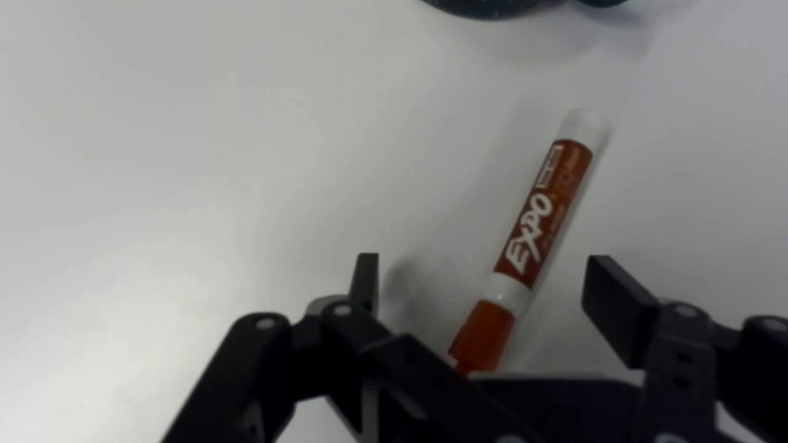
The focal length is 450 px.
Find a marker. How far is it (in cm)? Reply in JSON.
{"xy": [583, 131], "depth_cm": 20.5}
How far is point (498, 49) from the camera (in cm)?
21.8
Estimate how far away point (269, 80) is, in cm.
20.2
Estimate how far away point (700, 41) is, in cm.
23.1
